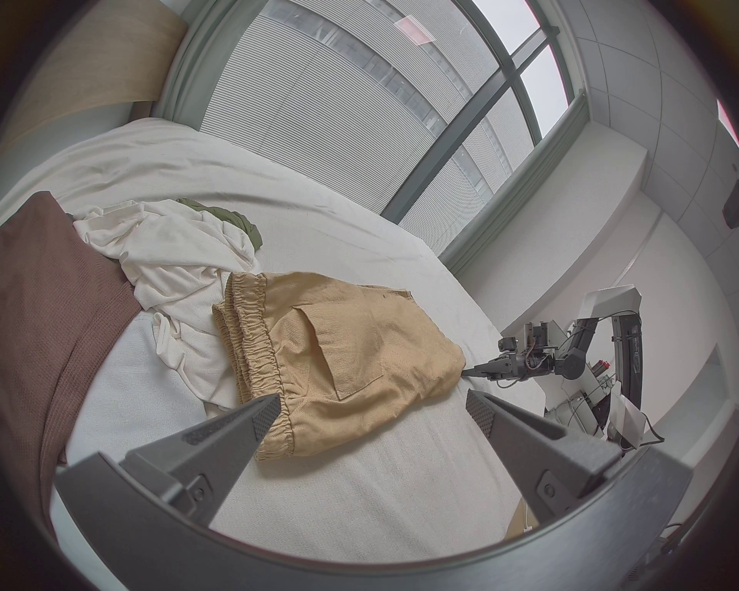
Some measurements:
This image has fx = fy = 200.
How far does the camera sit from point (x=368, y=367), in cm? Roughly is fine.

25cm

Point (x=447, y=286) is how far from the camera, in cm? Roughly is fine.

96cm

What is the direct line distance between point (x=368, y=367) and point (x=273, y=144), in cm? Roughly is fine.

120cm

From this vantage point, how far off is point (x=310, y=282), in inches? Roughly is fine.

10in

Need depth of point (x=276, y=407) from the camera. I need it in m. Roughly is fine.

0.09m

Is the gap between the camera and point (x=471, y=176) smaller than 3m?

yes

